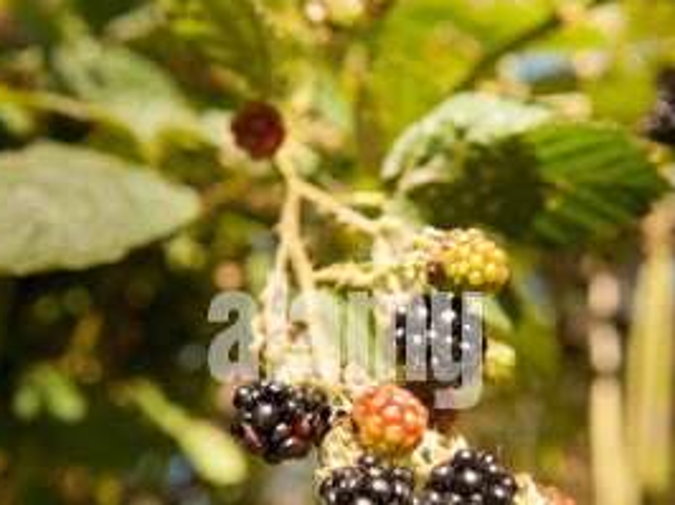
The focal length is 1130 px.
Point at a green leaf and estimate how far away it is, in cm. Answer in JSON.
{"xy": [521, 171], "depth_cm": 21.7}
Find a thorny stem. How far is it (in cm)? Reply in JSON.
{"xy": [300, 252], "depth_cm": 20.7}
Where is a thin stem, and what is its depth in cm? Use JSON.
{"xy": [300, 255], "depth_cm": 20.7}
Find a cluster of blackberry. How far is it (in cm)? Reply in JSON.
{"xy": [389, 493], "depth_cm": 17.4}
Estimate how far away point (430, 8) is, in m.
0.278
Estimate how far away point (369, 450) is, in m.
0.184
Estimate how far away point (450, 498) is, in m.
0.180
